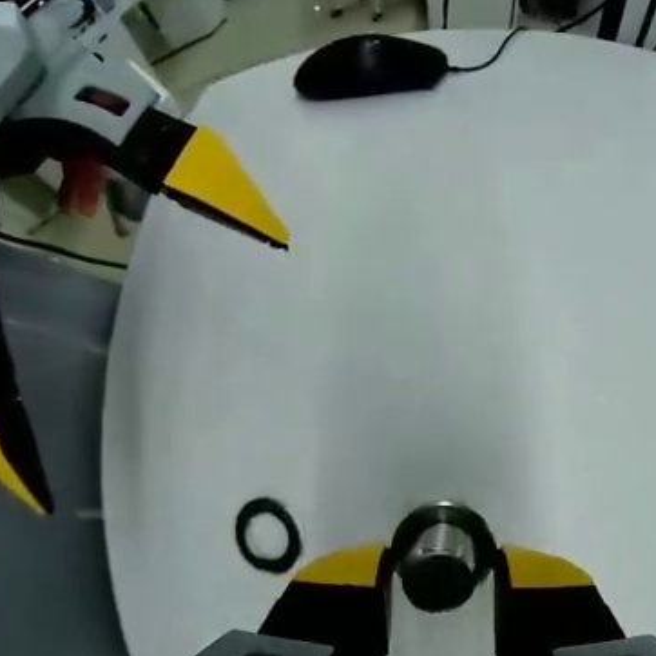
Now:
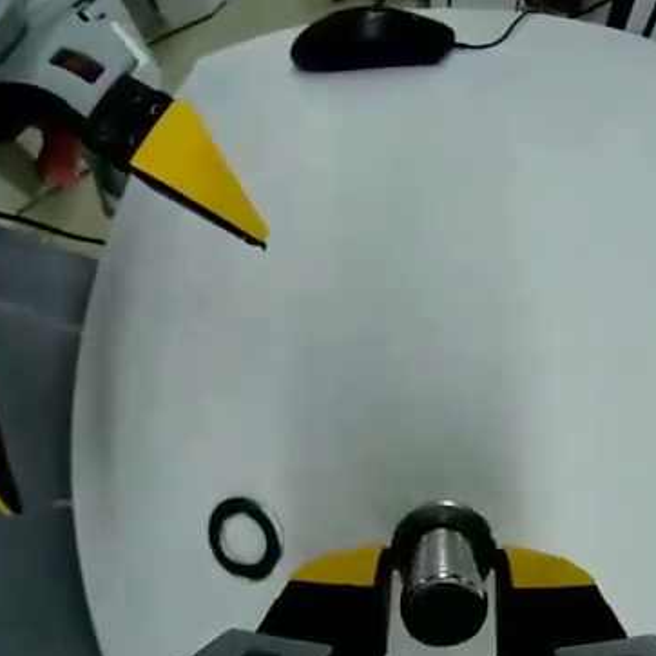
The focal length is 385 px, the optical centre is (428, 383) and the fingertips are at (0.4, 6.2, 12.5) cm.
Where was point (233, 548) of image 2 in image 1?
[258, 545]
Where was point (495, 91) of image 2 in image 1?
[489, 110]
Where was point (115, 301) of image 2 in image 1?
[141, 317]
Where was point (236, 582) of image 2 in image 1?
[260, 576]
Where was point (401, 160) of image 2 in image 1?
[402, 184]
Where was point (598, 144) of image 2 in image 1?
[588, 157]
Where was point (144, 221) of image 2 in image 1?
[165, 241]
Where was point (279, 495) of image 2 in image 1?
[300, 495]
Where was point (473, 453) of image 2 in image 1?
[475, 456]
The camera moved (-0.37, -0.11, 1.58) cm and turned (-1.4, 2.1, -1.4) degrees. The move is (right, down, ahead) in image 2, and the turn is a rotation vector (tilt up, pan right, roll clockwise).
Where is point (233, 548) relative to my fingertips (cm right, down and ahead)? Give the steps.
Same point in image 1: (258, 545)
Lens distortion: too large to triangulate
Depth by eye ≈ 13.6 cm
Right of the camera ≈ -8.2 cm
Down from the camera ≈ 6.9 cm
From the fingertips = (right, down, depth) − fingertips = (-8.2, 6.9, 13.6) − (0.4, 6.2, 12.5) = (-8.6, 0.7, 1.1) cm
Would closing now pinch that exact spot? no
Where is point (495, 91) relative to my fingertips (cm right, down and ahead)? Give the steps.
Same point in image 1: (489, 110)
Lens distortion: noticeable, but triangulation still works here
With the camera's turn undone = (489, 110) rotated by (1.4, -2.1, 1.4) degrees = (482, 99)
Shift in x = 482 − 495 = -13 px
Pixels from centre = 482 − 428 = 54 px
Depth = (focal length × move right − pixels from centre × move ahead) / shift = (385 × (-0.37) − 54 × 1.58) / (-13) = (-142.45 − 85.32) / (-13) = -227.77 / (-13) = 17.5 cm
Right of the camera ≈ 3.9 cm
Down from the camera ≈ -17.1 cm
From the fingertips = (right, down, depth) − fingertips = (3.9, -17.1, 17.5) − (0.4, 6.2, 12.5) = (3.5, -23.3, 5.0) cm
Would closing now pinch that exact spot? no
